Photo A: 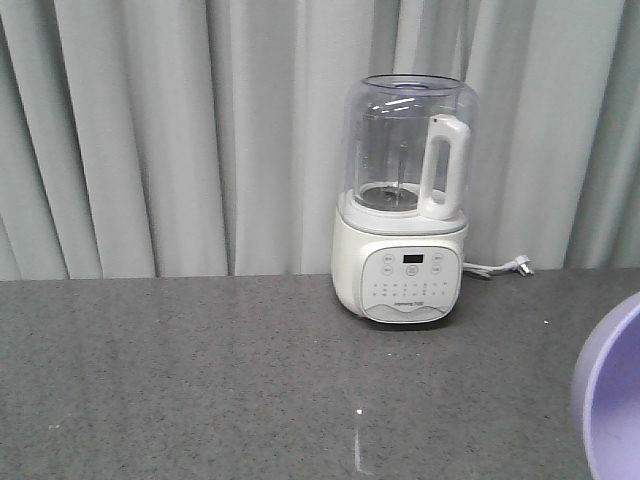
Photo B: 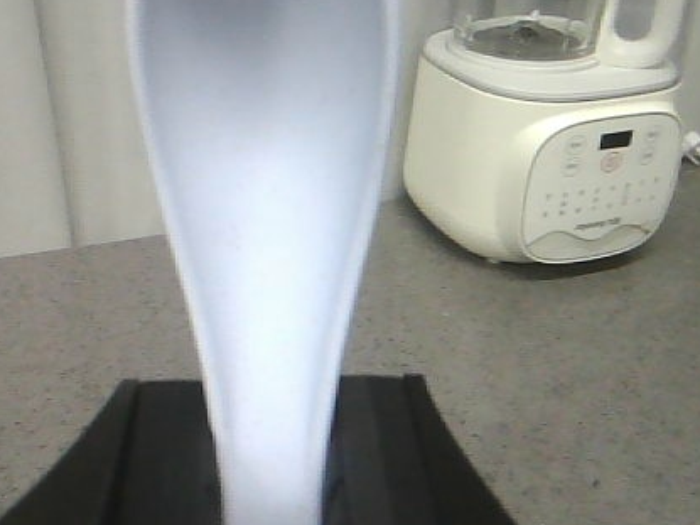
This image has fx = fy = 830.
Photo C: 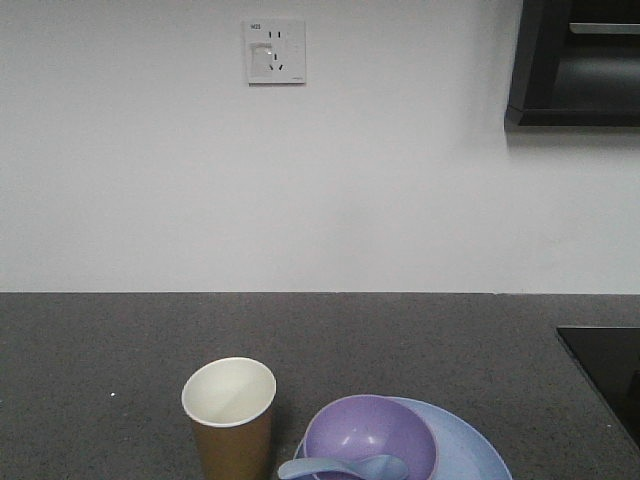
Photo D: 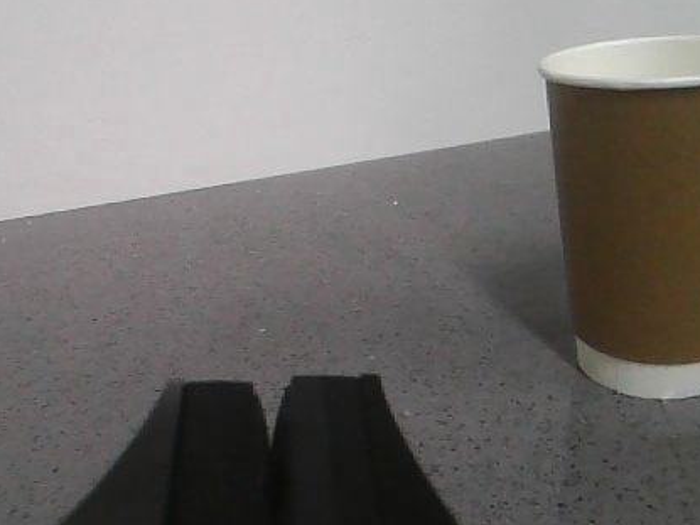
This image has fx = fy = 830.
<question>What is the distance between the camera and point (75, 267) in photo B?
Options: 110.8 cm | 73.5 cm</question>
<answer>73.5 cm</answer>
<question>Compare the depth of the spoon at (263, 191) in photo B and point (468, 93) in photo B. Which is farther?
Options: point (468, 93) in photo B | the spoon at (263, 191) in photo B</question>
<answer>point (468, 93) in photo B</answer>
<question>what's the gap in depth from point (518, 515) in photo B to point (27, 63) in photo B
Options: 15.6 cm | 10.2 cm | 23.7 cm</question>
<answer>15.6 cm</answer>
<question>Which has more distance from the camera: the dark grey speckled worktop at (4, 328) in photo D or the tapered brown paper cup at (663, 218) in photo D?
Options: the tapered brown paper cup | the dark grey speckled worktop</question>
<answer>the dark grey speckled worktop</answer>
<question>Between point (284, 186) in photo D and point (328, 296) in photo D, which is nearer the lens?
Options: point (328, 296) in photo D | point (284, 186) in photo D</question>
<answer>point (328, 296) in photo D</answer>
